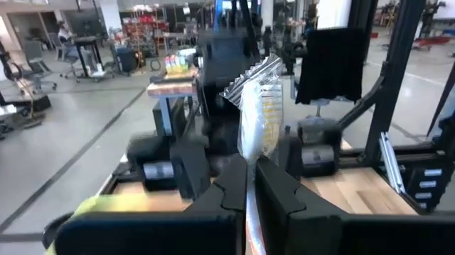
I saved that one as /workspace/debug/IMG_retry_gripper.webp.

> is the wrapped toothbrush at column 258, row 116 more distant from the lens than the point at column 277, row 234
yes
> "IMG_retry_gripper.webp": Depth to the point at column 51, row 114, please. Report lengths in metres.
3.55
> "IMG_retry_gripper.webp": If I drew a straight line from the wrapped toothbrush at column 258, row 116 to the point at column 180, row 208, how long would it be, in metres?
0.48
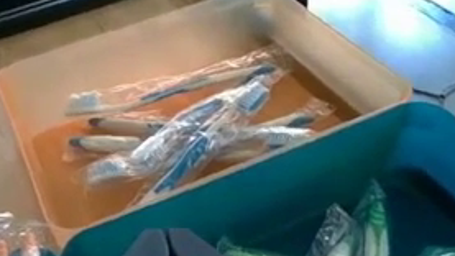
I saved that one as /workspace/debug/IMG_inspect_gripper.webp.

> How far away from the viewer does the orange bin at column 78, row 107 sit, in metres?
0.43
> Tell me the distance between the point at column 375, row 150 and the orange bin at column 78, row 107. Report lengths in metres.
0.23
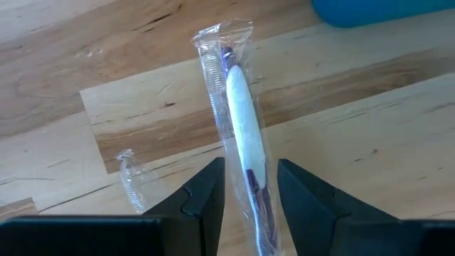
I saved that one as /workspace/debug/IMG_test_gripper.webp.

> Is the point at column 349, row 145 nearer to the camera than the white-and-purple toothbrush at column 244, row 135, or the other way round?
white-and-purple toothbrush at column 244, row 135
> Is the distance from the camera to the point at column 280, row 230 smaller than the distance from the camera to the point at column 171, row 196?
no
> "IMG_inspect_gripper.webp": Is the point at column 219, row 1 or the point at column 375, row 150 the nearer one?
point at column 375, row 150
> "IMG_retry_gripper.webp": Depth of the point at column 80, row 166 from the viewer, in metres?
2.27
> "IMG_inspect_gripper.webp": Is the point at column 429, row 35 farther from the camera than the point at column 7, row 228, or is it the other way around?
point at column 429, row 35
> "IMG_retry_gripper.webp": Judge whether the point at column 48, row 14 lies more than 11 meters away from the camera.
no
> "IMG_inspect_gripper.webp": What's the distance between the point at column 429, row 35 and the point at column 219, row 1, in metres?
1.76
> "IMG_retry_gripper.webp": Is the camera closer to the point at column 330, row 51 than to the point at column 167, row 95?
no
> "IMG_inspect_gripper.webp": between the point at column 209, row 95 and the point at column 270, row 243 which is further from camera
point at column 209, row 95
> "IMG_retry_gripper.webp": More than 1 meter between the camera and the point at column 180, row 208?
no
